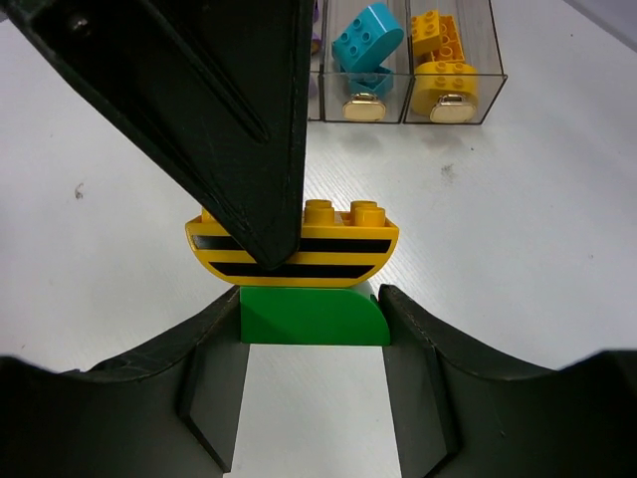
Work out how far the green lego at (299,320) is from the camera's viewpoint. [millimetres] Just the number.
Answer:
124
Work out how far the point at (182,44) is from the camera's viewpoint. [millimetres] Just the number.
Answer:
84
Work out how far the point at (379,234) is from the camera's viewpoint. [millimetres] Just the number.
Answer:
118
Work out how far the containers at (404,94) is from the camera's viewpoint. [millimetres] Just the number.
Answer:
354
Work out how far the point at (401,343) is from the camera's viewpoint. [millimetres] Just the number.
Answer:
107
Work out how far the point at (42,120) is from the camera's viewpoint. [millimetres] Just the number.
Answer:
412
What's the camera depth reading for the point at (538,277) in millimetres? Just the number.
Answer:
328
